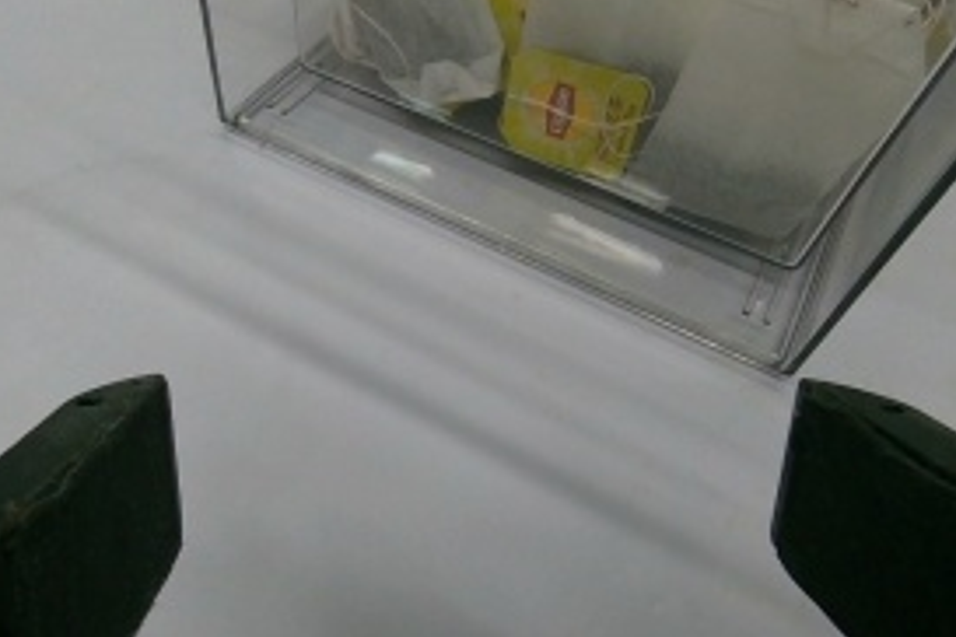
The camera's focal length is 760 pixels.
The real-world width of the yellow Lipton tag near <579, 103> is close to 31 millimetres.
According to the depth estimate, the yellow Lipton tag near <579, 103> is 173 millimetres from the camera.
